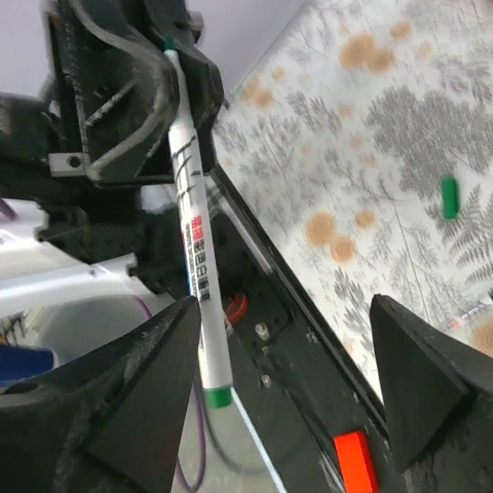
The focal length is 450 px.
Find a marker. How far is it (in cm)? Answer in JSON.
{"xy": [214, 359], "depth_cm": 15.5}
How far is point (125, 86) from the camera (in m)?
0.186
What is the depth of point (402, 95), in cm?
47.5
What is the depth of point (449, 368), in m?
0.085
